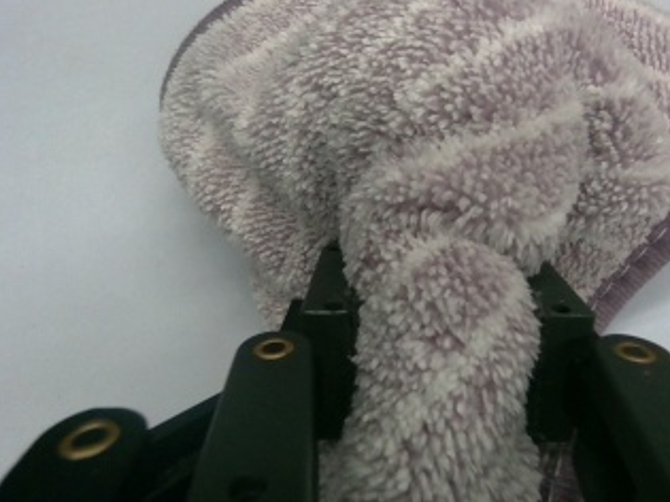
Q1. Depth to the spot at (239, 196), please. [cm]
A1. 10.2 centimetres

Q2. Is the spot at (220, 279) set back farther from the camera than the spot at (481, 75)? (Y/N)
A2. Y

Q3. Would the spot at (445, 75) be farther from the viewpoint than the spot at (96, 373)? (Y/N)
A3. N

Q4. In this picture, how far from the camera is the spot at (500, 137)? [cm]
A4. 7.7 centimetres

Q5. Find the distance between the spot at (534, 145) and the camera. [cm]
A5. 7.7 centimetres

